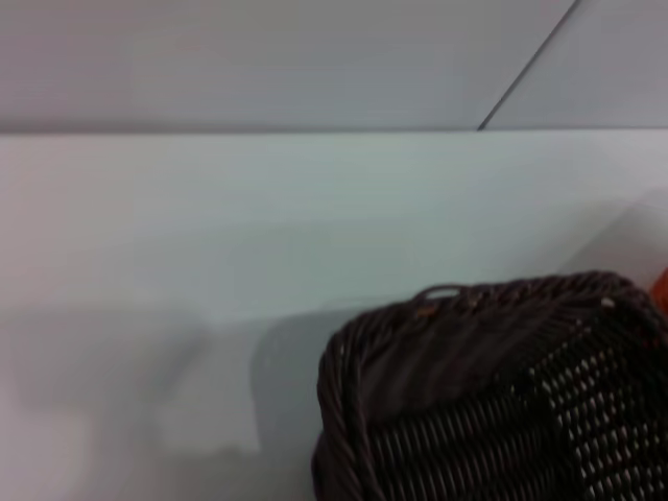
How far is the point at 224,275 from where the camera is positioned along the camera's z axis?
450 millimetres

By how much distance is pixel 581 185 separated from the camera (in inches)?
23.32

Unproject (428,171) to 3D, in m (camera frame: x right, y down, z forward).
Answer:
(0.088, -0.071, 0.552)

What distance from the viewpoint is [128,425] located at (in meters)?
0.382

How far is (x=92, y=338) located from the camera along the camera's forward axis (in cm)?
40.4

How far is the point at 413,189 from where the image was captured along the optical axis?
0.538 meters

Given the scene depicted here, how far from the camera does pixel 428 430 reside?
423 millimetres

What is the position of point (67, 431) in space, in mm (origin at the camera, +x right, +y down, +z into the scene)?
(-150, 103, 371)

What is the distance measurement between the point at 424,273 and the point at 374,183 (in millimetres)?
90

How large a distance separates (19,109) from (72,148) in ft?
0.150

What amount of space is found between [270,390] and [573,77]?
0.336 m

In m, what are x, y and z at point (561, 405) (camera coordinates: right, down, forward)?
(0.162, 0.106, 0.445)

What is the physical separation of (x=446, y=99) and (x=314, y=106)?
106mm

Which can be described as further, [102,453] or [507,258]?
[507,258]

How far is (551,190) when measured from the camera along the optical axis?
57.9 cm

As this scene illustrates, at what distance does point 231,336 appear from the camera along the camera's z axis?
1.402 feet

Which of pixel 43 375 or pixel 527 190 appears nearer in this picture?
pixel 43 375

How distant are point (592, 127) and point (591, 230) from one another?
99mm

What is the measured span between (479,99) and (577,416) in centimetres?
25.1

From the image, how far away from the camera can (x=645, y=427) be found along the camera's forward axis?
422 millimetres
